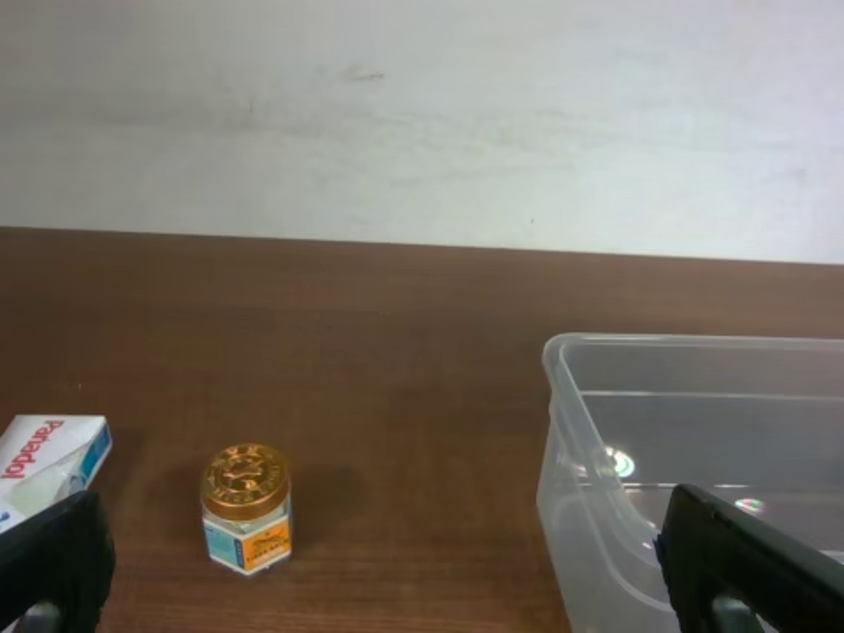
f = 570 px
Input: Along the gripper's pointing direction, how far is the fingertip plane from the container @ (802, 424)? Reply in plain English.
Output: The container @ (802, 424) lies ahead of the gripper tips, along the gripper axis, by 181 mm.
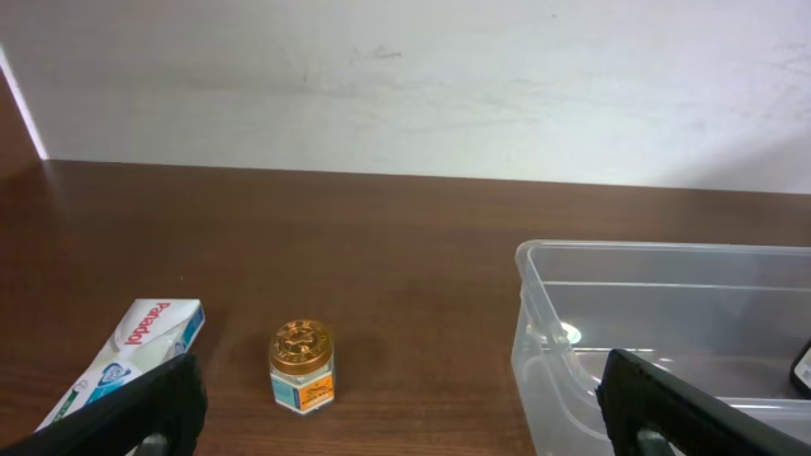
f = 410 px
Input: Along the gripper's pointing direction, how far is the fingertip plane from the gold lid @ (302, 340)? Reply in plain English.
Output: The gold lid @ (302, 340) lies ahead of the gripper tips, along the gripper axis, by 133 mm.
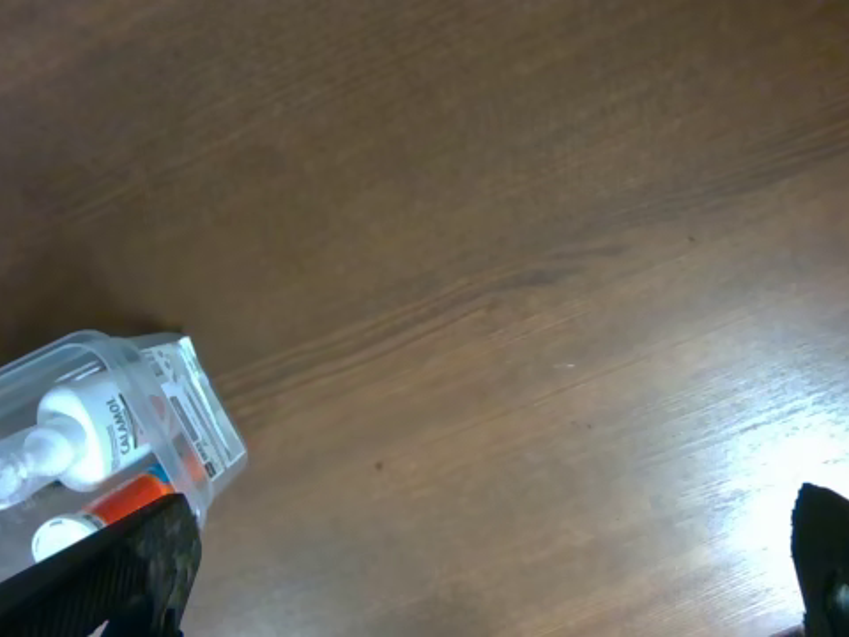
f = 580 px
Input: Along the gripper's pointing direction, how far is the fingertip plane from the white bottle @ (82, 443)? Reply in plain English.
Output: The white bottle @ (82, 443) lies ahead of the gripper tips, along the gripper axis, by 179 mm.
